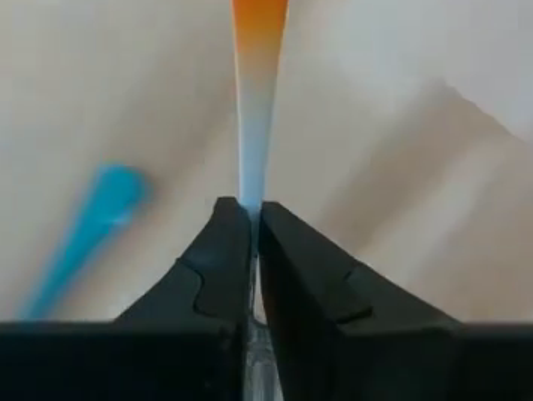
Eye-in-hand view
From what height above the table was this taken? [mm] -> approximately 184 mm
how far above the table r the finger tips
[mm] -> approximately 77 mm
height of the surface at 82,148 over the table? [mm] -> approximately 0 mm
